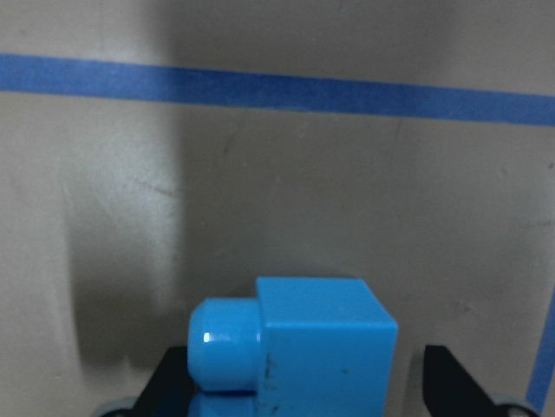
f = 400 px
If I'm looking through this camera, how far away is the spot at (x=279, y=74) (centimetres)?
12.0 cm
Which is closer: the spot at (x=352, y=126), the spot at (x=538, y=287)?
The spot at (x=352, y=126)
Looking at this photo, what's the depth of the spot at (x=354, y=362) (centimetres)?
11.3 cm
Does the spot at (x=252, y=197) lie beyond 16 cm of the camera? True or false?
False
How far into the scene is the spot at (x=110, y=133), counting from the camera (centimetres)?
11.8 cm
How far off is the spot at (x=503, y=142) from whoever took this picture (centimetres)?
13.5 cm
